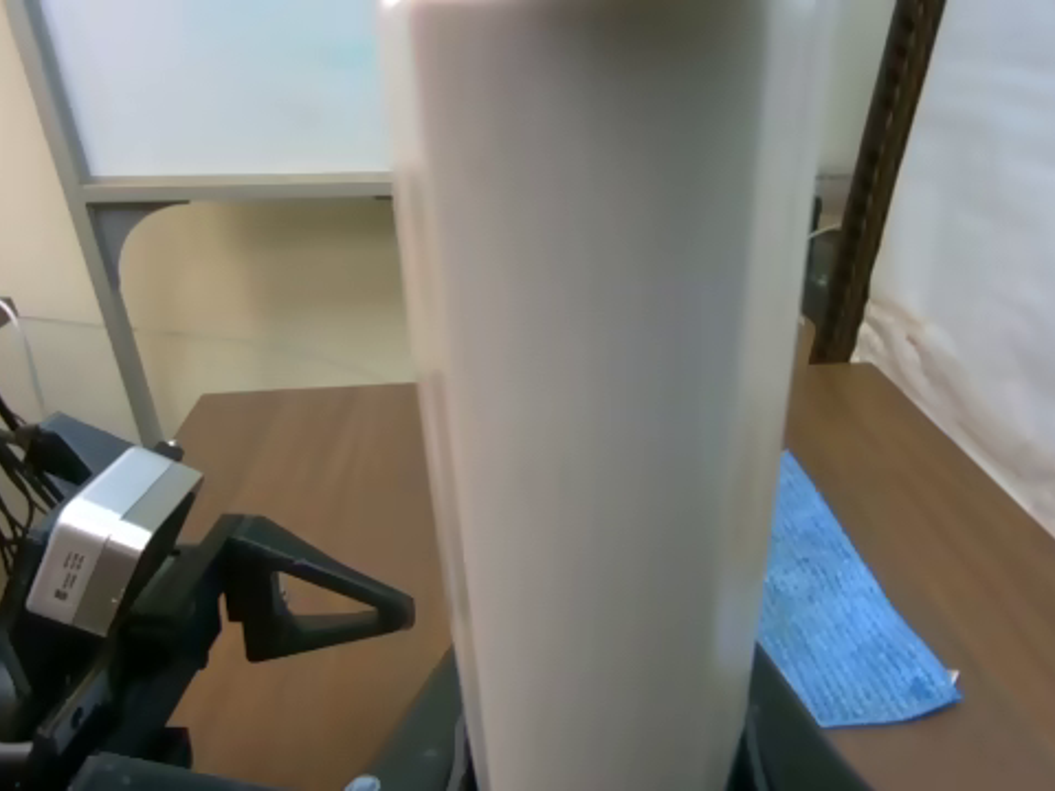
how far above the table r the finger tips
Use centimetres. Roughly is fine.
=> 33 cm.
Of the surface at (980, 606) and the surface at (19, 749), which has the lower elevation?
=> The surface at (980, 606).
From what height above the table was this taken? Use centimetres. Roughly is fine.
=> 40 cm.
